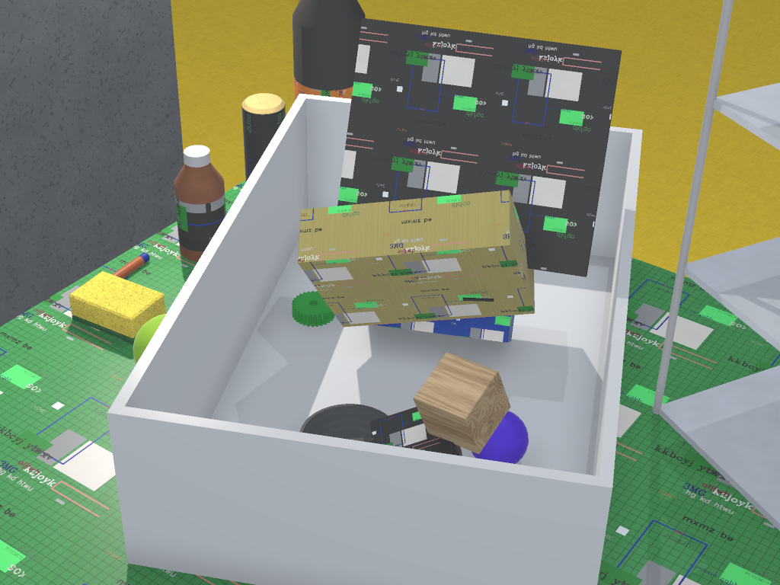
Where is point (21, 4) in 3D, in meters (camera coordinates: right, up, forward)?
(-0.462, 0.360, 1.600)

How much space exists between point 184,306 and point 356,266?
171 millimetres

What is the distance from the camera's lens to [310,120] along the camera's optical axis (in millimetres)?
1509

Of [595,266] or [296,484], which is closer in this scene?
[296,484]

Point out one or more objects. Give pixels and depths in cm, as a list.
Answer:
- bottle [198,202]: 146.4 cm
- sponge [116,305]: 137.5 cm

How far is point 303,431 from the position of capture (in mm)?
1220

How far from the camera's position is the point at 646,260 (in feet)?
9.978

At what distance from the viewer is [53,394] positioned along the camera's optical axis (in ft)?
4.271

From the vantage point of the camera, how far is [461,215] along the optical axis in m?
1.185

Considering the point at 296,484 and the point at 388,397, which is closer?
the point at 296,484

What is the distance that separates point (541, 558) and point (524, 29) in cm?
337.0

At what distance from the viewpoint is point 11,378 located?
1.322 metres

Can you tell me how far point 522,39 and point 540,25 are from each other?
3059 millimetres

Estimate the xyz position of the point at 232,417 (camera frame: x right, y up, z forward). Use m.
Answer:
(-0.157, -0.124, 1.273)

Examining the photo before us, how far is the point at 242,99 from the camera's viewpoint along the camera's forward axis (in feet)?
12.207

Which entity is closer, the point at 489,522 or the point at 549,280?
the point at 489,522

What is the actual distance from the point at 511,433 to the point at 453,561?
0.187 meters

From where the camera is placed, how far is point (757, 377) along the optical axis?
1335mm
